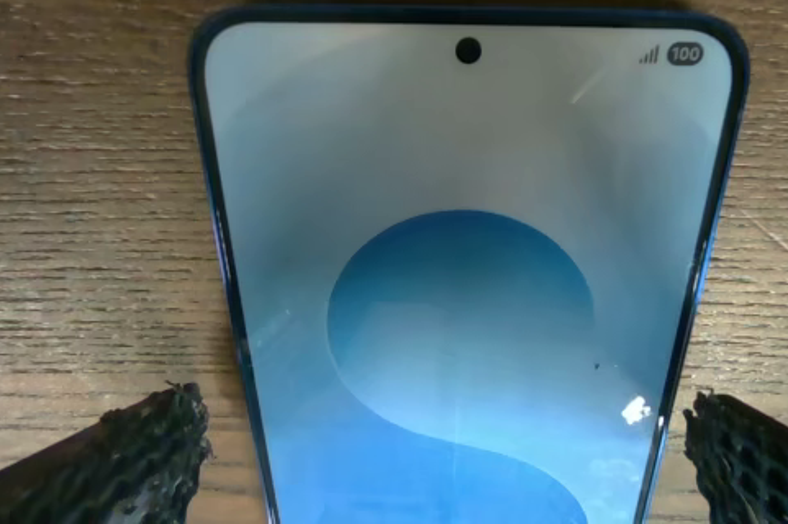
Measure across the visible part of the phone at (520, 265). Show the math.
Actual span ≈ 7.9 cm
Edge pixels: (221, 265), (705, 265)
Span in pixels = 705 − 221 = 484 px
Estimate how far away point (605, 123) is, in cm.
7.6
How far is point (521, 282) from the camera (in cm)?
8.7
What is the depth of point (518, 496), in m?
0.107
